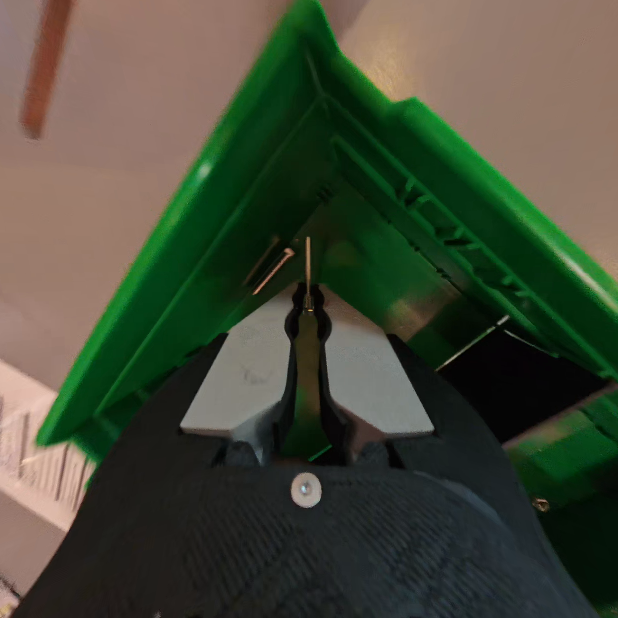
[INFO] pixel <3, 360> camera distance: 28.2 centimeters.
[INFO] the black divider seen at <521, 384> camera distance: 11.3 centimeters.
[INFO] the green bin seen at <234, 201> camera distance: 9.5 centimeters.
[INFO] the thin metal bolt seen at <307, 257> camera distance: 13.8 centimeters.
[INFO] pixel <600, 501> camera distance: 16.8 centimeters.
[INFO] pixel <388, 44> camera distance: 13.9 centimeters.
